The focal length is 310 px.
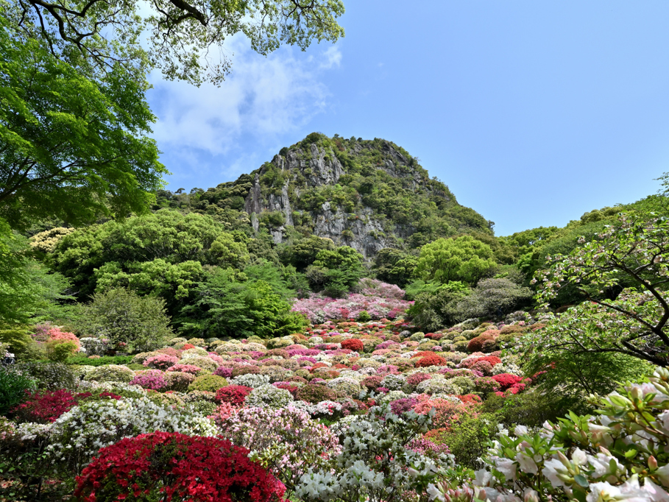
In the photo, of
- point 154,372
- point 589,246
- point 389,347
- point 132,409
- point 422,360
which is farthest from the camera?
point 389,347

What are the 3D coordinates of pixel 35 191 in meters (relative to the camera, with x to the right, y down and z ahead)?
(-6.85, -1.36, 7.34)

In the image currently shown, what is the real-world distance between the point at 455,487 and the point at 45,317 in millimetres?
18449

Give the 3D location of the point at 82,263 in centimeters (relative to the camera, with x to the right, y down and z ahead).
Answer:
(-1784, 87, 2255)

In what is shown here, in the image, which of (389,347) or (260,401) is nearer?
(260,401)

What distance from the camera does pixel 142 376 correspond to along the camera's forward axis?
865cm

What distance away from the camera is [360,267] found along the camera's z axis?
112ft

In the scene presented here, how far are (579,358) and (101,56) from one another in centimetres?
1223

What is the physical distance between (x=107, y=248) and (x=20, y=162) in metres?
19.5

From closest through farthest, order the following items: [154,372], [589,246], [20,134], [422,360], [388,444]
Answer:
[388,444], [589,246], [20,134], [154,372], [422,360]

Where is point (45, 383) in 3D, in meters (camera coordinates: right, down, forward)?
(-6.04, 2.77, 6.68)

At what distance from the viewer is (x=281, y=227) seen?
150 feet

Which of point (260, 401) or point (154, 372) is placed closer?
point (260, 401)

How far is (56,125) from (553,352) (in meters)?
9.83

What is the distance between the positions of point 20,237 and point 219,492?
1290 cm

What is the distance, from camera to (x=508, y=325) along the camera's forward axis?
14003 millimetres

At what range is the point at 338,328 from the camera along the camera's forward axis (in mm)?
22864

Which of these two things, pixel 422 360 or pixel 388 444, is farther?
pixel 422 360

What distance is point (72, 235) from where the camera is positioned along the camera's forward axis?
23846 millimetres

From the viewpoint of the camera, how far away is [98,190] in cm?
754

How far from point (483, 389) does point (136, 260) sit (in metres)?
23.9

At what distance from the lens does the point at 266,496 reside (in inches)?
99.0

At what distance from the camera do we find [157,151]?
791 cm
